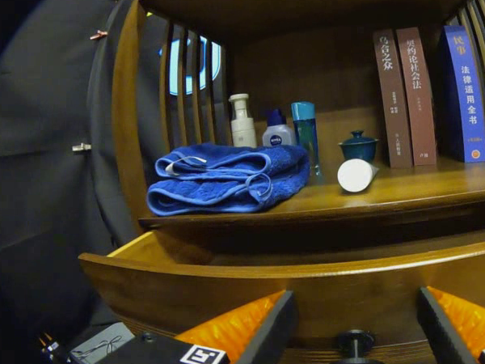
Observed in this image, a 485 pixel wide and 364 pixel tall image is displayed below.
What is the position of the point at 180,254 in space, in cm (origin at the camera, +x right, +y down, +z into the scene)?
(-9.8, 11.4, 36.8)

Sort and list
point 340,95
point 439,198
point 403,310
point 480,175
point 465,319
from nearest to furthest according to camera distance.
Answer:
point 465,319 → point 403,310 → point 439,198 → point 480,175 → point 340,95

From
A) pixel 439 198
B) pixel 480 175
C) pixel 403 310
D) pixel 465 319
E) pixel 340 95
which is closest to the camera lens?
pixel 465 319

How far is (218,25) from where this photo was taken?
1.521 ft

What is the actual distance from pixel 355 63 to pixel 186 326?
1.974 feet

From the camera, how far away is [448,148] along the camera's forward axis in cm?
36.7

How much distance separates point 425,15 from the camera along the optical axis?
35.6 centimetres

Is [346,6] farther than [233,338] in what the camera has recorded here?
Yes

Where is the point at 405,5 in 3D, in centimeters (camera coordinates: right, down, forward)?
(26.0, -41.1, 33.5)

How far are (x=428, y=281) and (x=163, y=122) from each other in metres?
0.421

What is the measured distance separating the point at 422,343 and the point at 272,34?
2.234 feet

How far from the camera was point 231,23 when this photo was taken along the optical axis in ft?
1.514

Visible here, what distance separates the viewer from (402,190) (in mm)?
238

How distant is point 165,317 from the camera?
0.197 metres

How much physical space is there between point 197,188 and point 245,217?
0.252 ft

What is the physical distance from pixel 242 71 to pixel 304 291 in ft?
1.992

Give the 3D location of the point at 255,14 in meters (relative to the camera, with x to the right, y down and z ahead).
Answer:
(-0.018, -0.370, 0.427)

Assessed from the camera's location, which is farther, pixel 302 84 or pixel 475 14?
pixel 302 84

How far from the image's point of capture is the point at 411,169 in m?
0.327

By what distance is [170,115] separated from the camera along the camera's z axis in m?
0.422

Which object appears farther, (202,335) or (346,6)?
(346,6)

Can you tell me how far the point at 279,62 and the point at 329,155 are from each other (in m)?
0.283

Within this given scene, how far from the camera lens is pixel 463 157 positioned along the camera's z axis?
0.974 ft
